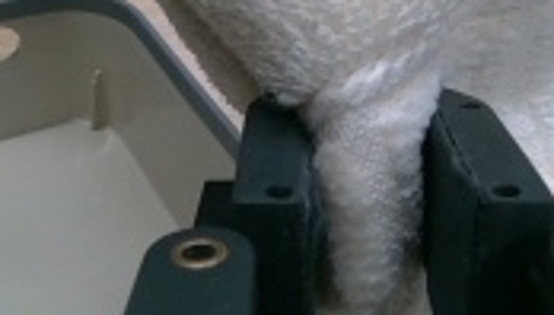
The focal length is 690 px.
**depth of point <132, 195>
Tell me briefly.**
Looks like 38.0 cm.

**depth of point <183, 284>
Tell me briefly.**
Looks like 6.6 cm.

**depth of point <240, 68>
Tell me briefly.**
Looks like 9.5 cm.

